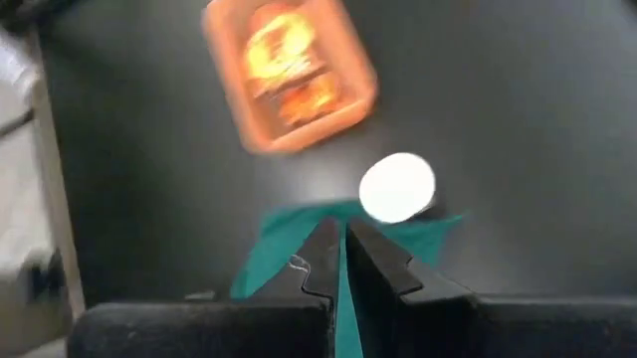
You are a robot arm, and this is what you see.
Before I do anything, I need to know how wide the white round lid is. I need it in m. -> 0.055 meters
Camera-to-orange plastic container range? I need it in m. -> 0.344 meters
